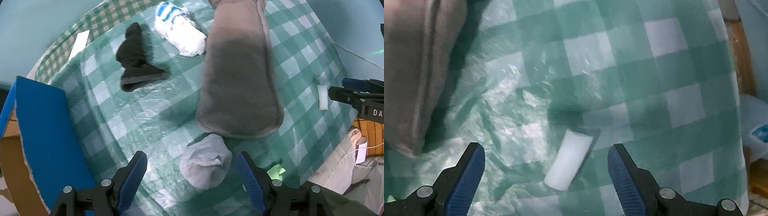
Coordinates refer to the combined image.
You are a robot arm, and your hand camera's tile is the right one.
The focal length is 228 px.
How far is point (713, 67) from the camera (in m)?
0.160
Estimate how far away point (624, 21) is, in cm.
17.4
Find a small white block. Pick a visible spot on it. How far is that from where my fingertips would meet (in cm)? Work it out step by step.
Where the fingertips would meet: at (547, 152), depth ≈ 12.9 cm
Small white block: at (568, 161), depth ≈ 16.3 cm
Ahead = object depth - fingertip depth = 16.3 - 12.9 = 3.4 cm
Right of the fingertips ≈ 1.6 cm
Down from the fingertips ≈ 1.7 cm
Straight-line distance = sqrt(ahead^2 + right^2 + down^2) = sqrt(3.4^2 + 1.6^2 + 1.7^2) = 4.1 cm
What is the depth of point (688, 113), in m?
0.161
